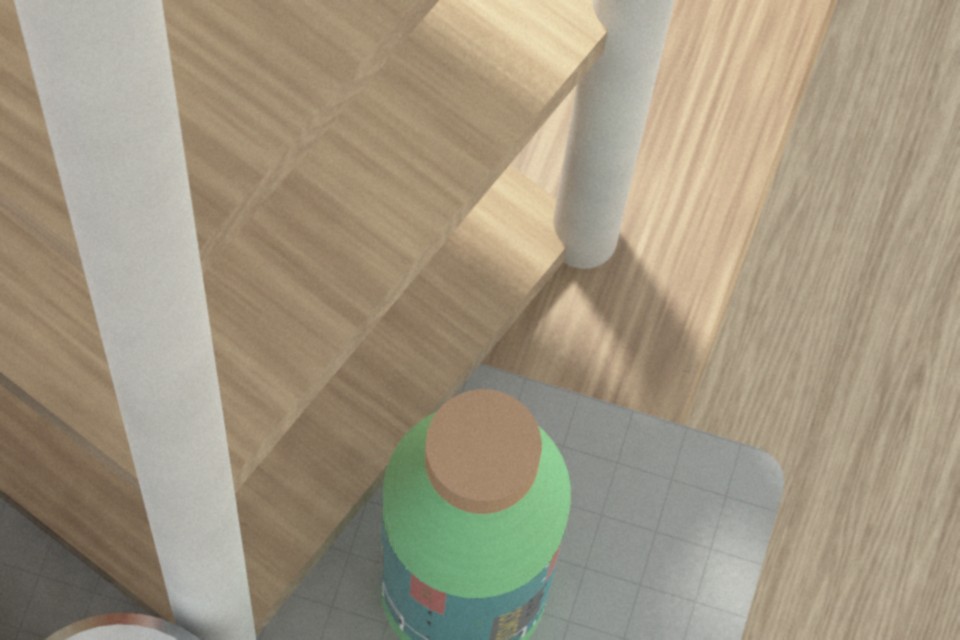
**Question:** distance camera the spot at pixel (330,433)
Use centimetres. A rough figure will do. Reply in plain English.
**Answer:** The distance from the camera to the spot at pixel (330,433) is 92 cm.

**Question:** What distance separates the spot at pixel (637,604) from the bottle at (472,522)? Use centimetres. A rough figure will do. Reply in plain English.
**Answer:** The distance from the spot at pixel (637,604) to the bottle at (472,522) is 15 cm.

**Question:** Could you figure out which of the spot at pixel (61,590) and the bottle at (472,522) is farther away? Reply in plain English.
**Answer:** Of the spot at pixel (61,590) and the bottle at (472,522), the more remote from the camera is the spot at pixel (61,590).

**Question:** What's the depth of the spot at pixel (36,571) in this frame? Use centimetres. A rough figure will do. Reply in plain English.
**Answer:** The distance between the lens and the spot at pixel (36,571) is 92 cm.

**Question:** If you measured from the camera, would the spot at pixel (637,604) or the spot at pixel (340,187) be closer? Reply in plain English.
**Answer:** Of the spot at pixel (637,604) and the spot at pixel (340,187), the shallower in depth is the spot at pixel (340,187).

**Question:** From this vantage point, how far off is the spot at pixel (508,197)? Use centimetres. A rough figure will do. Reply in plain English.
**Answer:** In this image, the depth of the spot at pixel (508,197) is roughly 95 cm.

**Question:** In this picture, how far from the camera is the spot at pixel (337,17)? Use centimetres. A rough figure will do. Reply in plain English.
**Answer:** The depth of the spot at pixel (337,17) is 61 cm.

